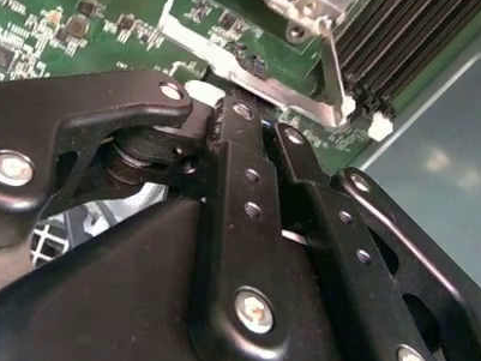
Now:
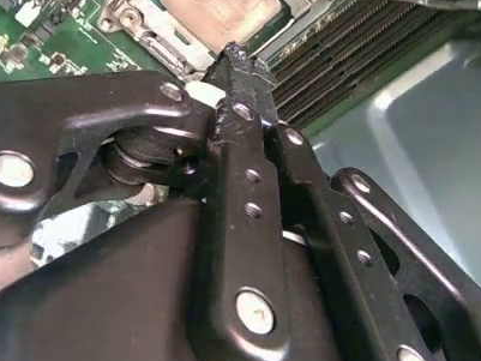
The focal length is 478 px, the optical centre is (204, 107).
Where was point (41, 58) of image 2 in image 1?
[105, 26]
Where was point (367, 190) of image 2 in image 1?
on the gripper
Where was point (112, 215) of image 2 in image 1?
hidden
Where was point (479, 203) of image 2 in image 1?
out of view
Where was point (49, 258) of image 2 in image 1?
hidden
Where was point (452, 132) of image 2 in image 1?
out of view
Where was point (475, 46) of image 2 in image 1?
out of view
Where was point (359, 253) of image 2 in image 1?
on the gripper
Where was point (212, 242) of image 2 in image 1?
on the gripper
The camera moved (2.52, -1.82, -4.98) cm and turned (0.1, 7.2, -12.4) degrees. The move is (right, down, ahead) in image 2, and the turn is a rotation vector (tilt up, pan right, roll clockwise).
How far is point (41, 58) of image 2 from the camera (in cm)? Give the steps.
In image 1: (105, 26)
Lens distortion: small
Corrected for the turn = (105, 26) rotated by (-0.1, -7.2, 12.4) degrees = (61, -2)
Disparity in y = -2 - 58 = -60 px
Pixels from centre = -2 - 107 = -109 px
Depth = (focal length · move down - pixels from centre · move ahead) / disparity = (478 · (-1.82) - (-109) · (-4.98)) / (-60) = (-869.96 - 542.82) / (-60) = -1412.78 / (-60) = 23.5 cm
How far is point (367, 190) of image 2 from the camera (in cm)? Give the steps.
In image 1: it moves with the camera, so can't triangulate
Depth by eye ≈ 11.6 cm
